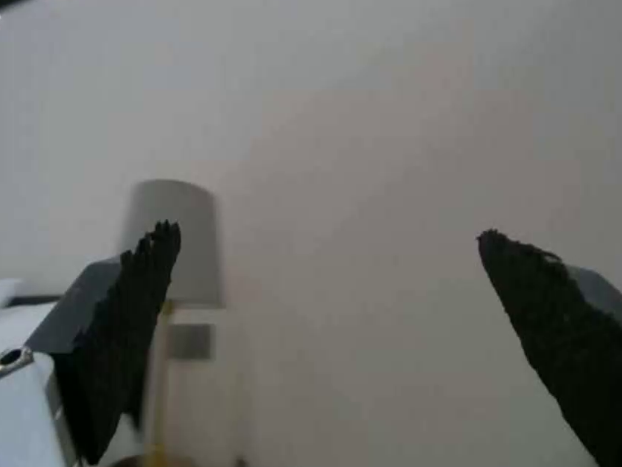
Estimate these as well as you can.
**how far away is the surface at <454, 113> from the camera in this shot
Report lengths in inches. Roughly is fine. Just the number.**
43

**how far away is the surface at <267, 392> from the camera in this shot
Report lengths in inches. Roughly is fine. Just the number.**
44

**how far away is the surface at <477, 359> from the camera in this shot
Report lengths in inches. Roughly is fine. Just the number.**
37

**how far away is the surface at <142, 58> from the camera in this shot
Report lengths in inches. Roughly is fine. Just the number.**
63

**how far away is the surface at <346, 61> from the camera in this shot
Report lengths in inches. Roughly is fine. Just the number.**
49

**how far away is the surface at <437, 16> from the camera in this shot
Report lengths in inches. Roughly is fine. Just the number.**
46

